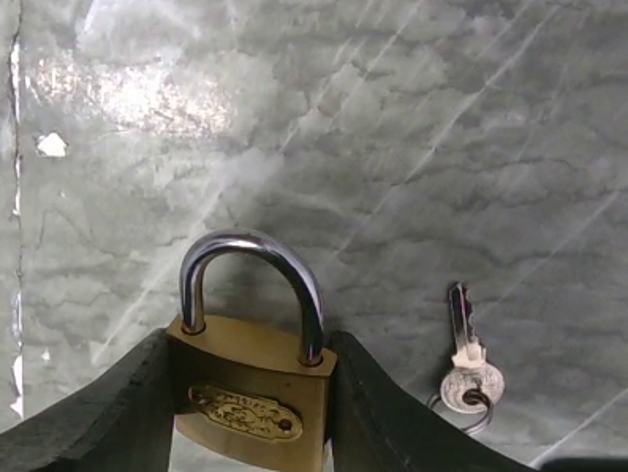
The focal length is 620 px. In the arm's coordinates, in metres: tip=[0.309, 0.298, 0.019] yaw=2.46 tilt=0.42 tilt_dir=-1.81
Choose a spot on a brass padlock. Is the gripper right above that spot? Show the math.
Brass padlock: at (252, 385)
Going straight down, the gripper lands at: (253, 341)
Gap right in the image ≈ 0.005 m
Gap up in the image ≈ 0.002 m
Image right, in the arm's axes = (cos(yaw), sin(yaw)) = (cos(2.46), sin(2.46)) = (-0.777, 0.630)
Image up, in the arm's axes = (-sin(yaw), cos(yaw)) = (-0.630, -0.777)
Move = gap right × image right + gap up × image up = 0.005 × (-0.777, 0.630) + 0.002 × (-0.630, -0.777) = (-0.005, 0.002) m
Target = tip + move = (0.309, 0.298) + (-0.005, 0.002) = (0.304, 0.300) m
Distance to move = √((-0.005)² + 0.002²) = 0.005 m
Lined up (within 0.02 m)? 0.005 < 0.02, so yes
